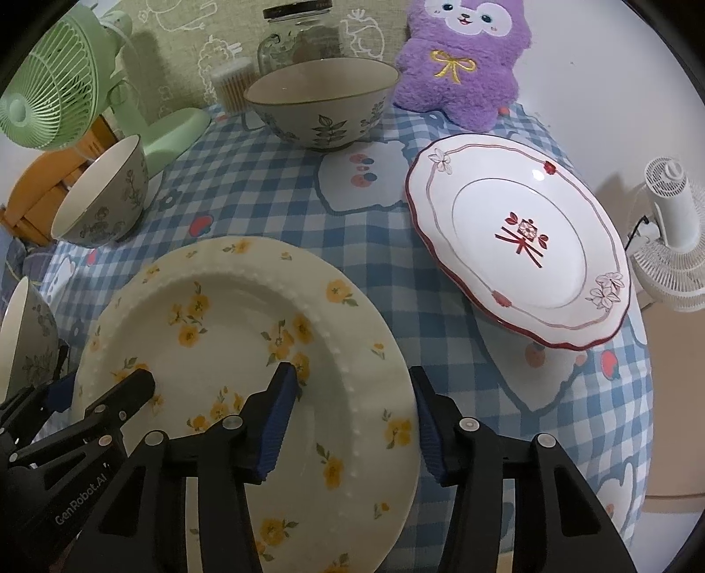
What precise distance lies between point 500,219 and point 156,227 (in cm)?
28.7

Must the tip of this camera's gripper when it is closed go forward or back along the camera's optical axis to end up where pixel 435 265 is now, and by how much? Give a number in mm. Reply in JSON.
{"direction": "forward", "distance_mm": 30}

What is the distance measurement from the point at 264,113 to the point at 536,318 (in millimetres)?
216

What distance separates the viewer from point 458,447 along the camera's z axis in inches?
2.69

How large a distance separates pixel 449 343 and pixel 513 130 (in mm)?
271

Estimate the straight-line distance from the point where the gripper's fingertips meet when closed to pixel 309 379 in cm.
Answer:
2.2

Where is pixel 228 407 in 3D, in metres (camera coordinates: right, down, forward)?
(-0.063, 0.055, 0.123)

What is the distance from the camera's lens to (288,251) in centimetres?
13.4

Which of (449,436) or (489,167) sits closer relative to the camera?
(449,436)

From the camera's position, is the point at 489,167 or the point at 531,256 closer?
the point at 531,256

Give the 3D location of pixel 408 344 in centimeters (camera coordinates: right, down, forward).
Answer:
(3.1, 2.2, 14.1)

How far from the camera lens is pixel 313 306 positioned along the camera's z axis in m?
0.119

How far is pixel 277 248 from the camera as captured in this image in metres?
0.135

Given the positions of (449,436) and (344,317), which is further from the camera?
(344,317)

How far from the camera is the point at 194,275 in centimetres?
13.2

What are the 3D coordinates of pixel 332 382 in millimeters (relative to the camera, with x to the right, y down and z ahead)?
(-7, 33, 107)

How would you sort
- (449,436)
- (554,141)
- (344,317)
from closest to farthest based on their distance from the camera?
(449,436) → (344,317) → (554,141)

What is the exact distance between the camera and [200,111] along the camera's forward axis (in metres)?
0.269

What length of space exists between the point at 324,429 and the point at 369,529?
1.87 inches

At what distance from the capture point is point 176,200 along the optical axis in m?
0.207

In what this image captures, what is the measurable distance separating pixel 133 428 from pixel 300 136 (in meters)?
0.228

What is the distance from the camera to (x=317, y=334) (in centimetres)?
11.5

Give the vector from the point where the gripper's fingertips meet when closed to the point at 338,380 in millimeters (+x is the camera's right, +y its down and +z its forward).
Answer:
(-6, -6, -24)

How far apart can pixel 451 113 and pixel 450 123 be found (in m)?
0.013

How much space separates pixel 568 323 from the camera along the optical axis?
113mm

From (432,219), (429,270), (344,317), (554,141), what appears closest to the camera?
(344,317)

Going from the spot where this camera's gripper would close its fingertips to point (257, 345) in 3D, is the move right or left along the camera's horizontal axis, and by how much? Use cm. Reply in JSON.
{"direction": "left", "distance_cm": 5.0}
